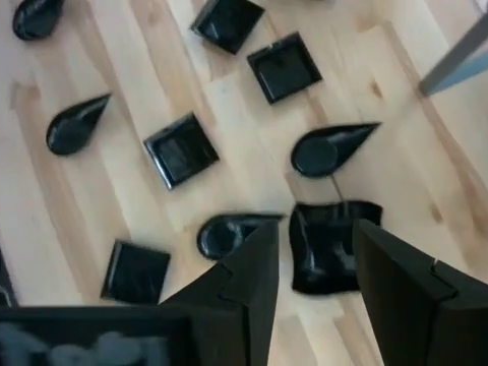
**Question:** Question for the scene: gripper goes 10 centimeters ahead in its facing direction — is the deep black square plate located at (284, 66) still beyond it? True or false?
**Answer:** true

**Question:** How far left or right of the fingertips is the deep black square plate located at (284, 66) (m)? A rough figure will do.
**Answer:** left 0.02

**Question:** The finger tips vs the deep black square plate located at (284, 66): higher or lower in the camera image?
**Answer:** lower

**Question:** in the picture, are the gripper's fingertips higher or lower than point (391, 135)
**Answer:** lower

